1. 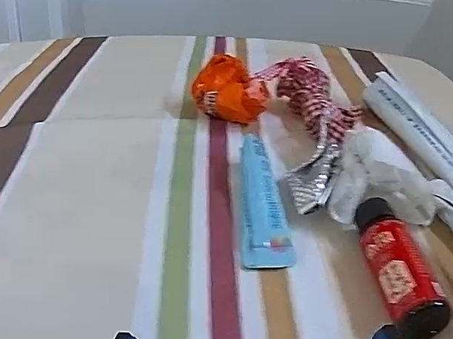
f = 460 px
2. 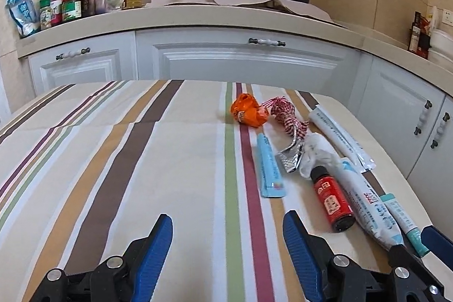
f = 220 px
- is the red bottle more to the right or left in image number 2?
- Right
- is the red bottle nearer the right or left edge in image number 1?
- Right
